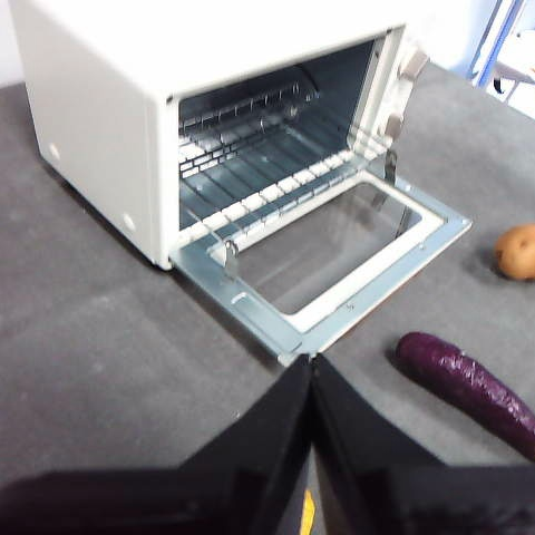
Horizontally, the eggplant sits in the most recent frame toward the right.
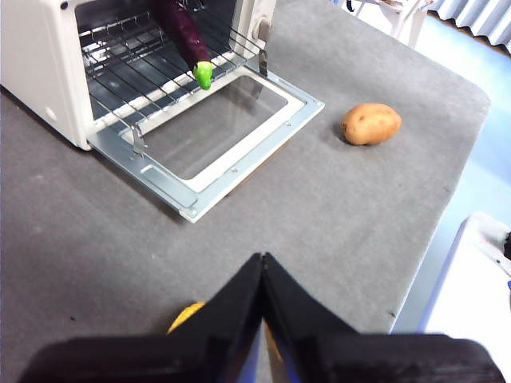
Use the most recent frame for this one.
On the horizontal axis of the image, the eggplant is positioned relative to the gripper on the left.
